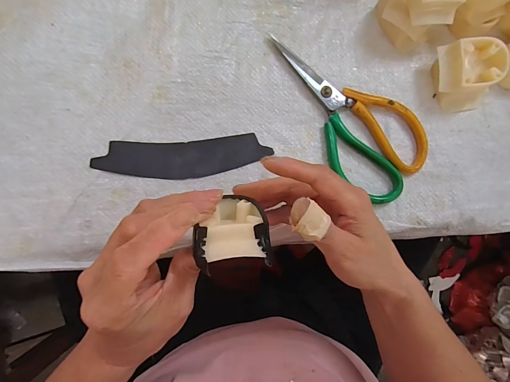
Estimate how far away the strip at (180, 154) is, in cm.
27.8
